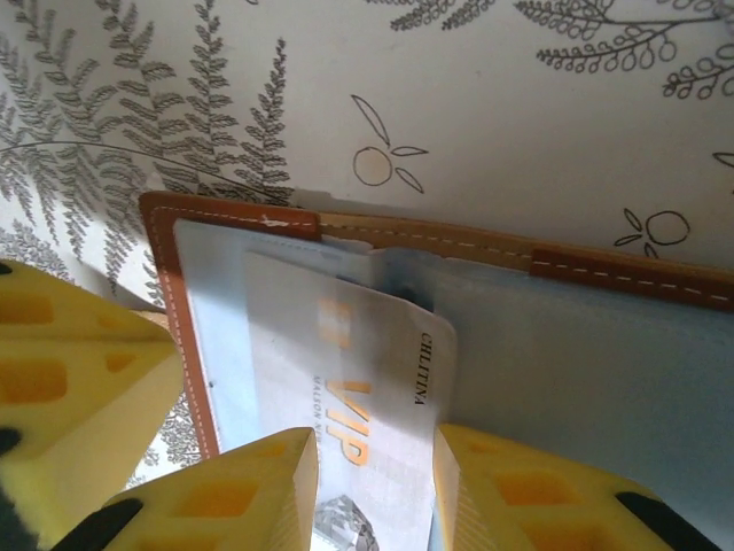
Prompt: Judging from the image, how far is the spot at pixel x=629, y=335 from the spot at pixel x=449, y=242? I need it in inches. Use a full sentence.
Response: The straight-line distance between the spot at pixel x=629, y=335 and the spot at pixel x=449, y=242 is 1.3 inches.

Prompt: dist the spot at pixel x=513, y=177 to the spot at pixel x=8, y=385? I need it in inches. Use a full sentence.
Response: The estimated distance from the spot at pixel x=8, y=385 to the spot at pixel x=513, y=177 is 3.6 inches.

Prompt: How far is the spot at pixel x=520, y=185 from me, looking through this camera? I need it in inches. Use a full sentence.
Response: The range from the camera to the spot at pixel x=520, y=185 is 3.1 inches.

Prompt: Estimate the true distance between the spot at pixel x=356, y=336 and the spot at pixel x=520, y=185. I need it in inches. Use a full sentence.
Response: A straight line from the spot at pixel x=356, y=336 to the spot at pixel x=520, y=185 would be 1.8 inches long.

